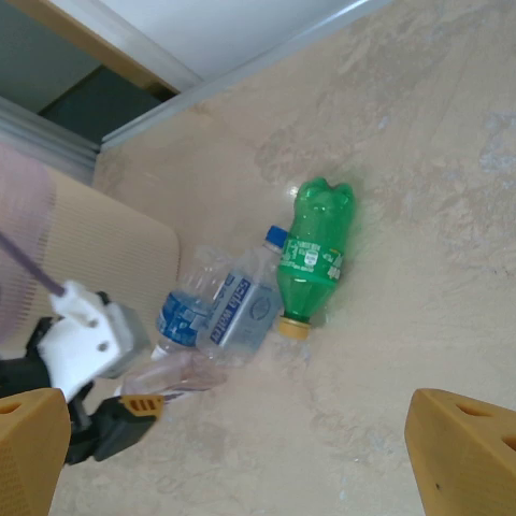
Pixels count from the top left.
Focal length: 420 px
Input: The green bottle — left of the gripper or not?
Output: No
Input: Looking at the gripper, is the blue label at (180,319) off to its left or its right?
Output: Left
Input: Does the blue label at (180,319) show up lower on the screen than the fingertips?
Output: No
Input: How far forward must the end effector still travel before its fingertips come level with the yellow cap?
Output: Around 0.265 meters
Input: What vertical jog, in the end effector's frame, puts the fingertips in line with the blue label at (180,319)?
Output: Down by 0.220 meters
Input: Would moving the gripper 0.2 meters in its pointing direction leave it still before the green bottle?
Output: Yes
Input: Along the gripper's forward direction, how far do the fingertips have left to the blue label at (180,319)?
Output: Around 0.342 meters
